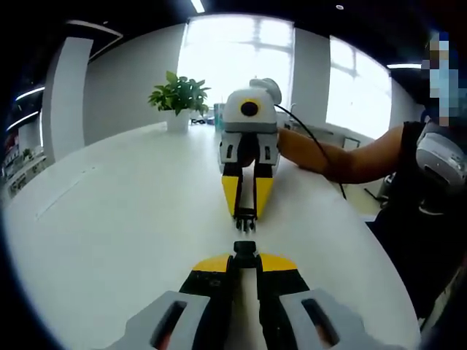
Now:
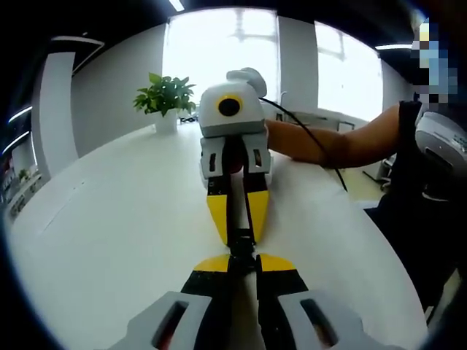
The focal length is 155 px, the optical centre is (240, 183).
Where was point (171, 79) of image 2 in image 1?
[188, 79]
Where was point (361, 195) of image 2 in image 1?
[361, 209]
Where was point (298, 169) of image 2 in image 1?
[303, 175]
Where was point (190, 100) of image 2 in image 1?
[203, 103]
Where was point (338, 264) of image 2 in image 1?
[335, 256]
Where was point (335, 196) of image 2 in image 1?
[336, 201]
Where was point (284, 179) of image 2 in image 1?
[288, 180]
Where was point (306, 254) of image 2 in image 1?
[306, 245]
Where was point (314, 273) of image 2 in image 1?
[314, 262]
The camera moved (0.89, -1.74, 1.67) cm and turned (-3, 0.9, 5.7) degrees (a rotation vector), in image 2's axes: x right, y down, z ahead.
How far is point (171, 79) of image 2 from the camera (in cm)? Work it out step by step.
In image 1: (188, 79)
Lens distortion: too large to triangulate
Depth by eye ≈ 69.6 cm
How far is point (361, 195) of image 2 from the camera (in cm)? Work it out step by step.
In image 1: (361, 209)
Lens distortion: too large to triangulate
Depth by eye ≈ 152.5 cm
